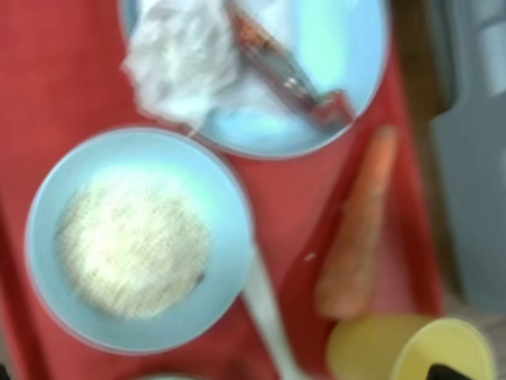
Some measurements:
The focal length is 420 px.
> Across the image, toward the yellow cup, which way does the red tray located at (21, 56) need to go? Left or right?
right
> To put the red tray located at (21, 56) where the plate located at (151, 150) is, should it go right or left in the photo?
right
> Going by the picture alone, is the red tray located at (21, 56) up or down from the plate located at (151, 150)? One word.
up
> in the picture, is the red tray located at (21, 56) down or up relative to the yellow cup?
up
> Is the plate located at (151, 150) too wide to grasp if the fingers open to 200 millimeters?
no
